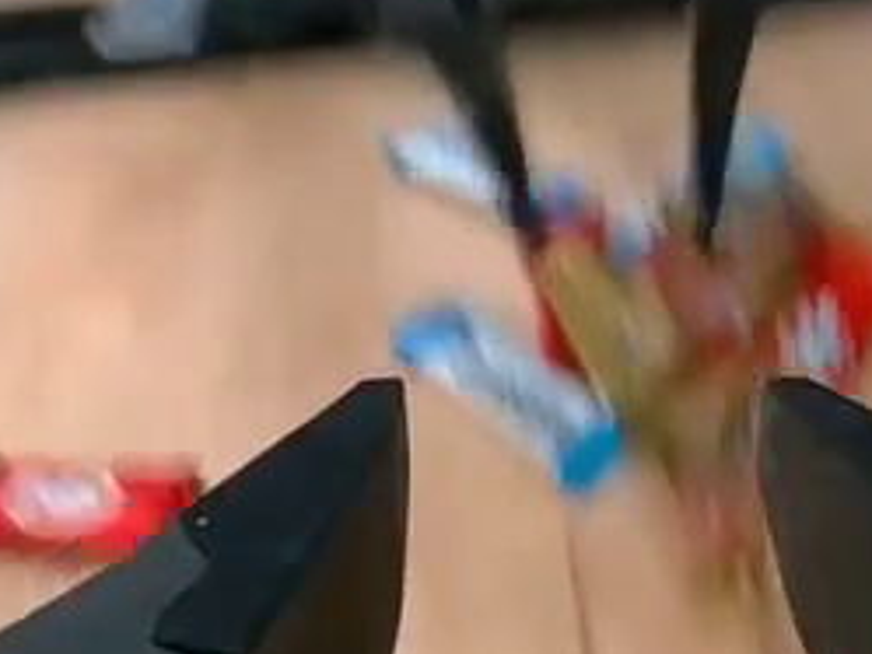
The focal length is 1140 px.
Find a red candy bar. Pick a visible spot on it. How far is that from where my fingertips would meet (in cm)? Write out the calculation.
Where the fingertips would meet: at (586, 450), depth ≈ 11.0 cm
Red candy bar: at (40, 505), depth ≈ 36.0 cm
Forward = object depth - fingertip depth = 36.0 - 11.0 = 25.0 cm
Right of the fingertips ≈ -15.0 cm
Down from the fingertips ≈ 6.2 cm
Total distance = sqrt(forward^2 + right^2 + down^2) = sqrt(25.0^2 + (-15.0)^2 + 6.2^2) = 29.8 cm
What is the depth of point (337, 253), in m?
0.466
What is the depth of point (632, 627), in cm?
32.2
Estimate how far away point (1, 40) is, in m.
0.606
